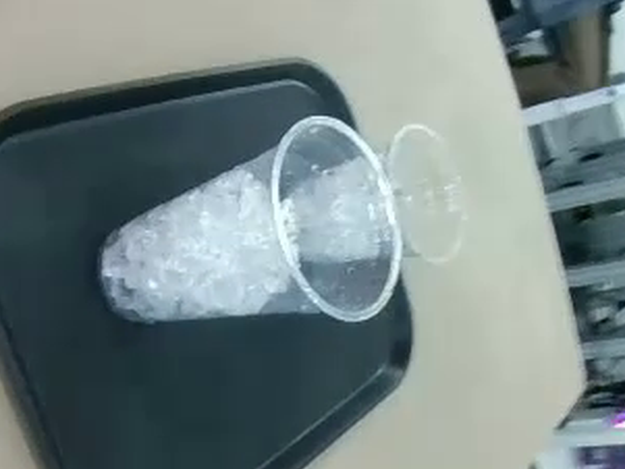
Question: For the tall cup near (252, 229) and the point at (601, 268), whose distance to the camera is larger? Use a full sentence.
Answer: Of the tall cup near (252, 229) and the point at (601, 268), the one farther from the camera is the point at (601, 268).

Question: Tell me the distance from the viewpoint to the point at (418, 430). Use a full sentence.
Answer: The point at (418, 430) lies at roughly 24.4 inches from the camera.

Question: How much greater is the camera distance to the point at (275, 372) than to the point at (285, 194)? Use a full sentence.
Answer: The extra depth of the point at (275, 372) over the point at (285, 194) is 5.3 inches.

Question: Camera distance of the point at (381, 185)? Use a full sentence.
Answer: Looking through the camera, the point at (381, 185) is about 14.3 inches away.

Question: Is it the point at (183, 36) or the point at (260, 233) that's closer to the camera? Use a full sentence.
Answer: Of the point at (183, 36) and the point at (260, 233), the camera is closer to the point at (260, 233).

